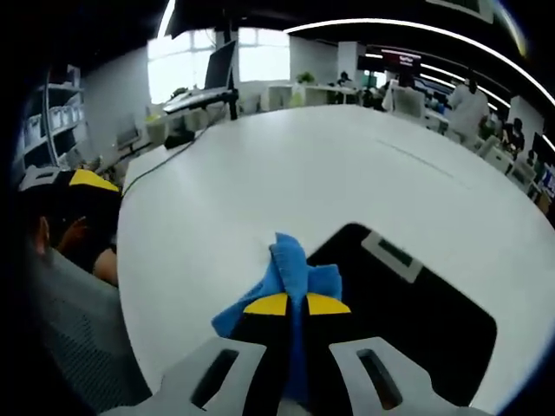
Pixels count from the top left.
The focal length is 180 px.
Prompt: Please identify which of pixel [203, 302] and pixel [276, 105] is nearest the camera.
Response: pixel [203, 302]

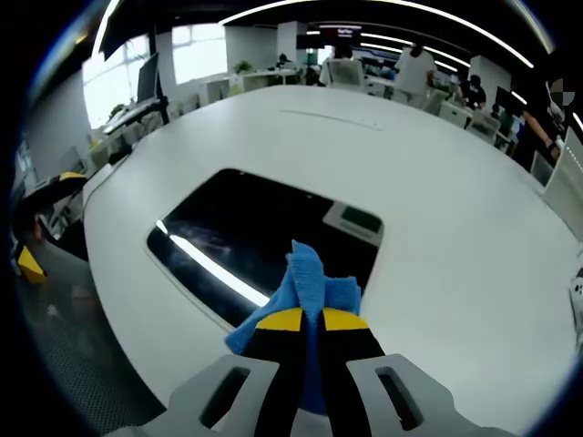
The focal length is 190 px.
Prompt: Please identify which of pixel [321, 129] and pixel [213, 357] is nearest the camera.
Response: pixel [213, 357]

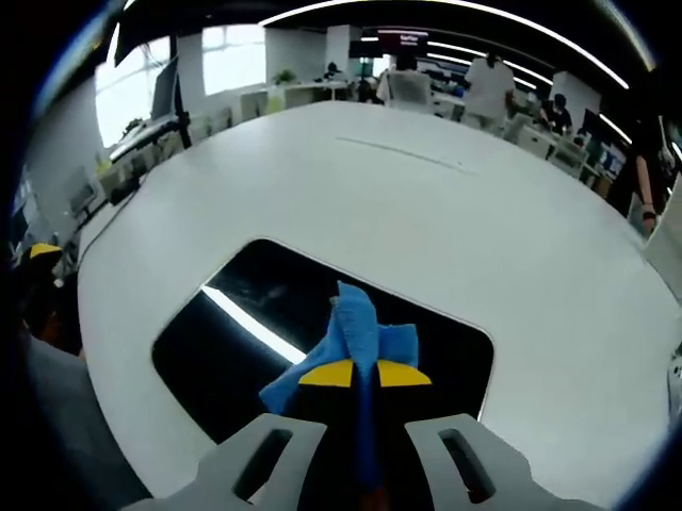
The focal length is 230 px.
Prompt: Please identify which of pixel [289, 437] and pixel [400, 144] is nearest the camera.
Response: pixel [289, 437]

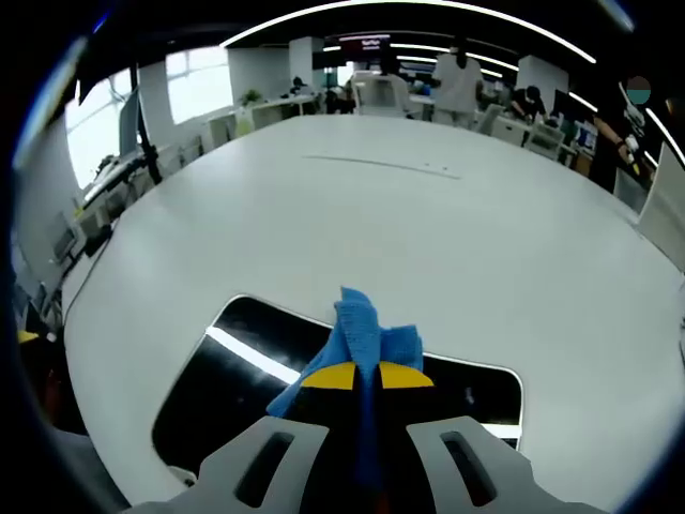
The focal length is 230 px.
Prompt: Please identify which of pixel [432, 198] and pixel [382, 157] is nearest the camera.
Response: pixel [432, 198]

